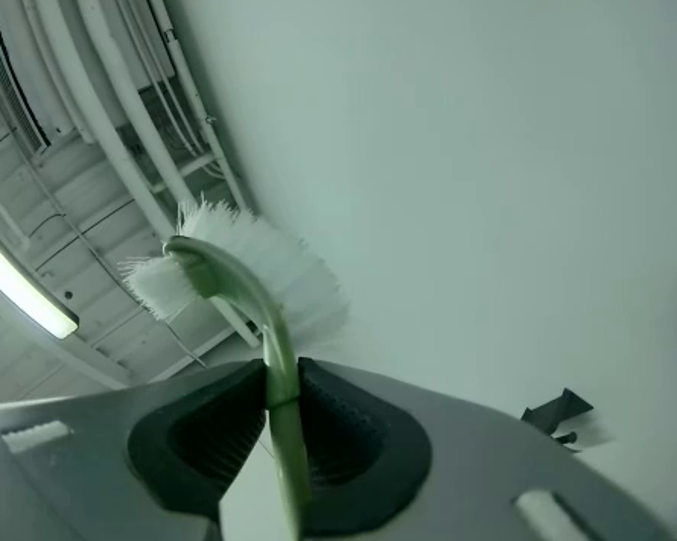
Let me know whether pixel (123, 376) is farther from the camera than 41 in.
Yes
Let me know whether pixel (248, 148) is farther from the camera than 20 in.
Yes
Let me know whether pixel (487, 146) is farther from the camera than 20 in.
No
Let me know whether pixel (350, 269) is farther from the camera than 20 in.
Yes
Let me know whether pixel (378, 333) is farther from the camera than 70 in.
No
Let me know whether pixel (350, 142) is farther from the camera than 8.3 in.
Yes
